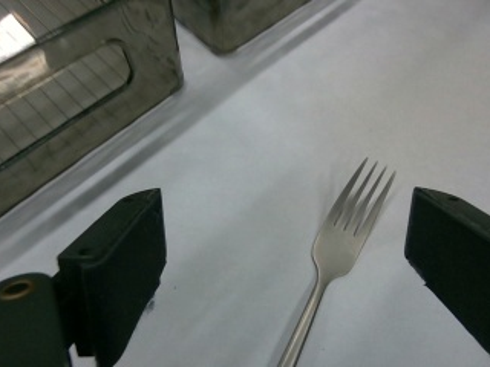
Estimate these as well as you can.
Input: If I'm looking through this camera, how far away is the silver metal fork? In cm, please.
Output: Around 18.0 cm.
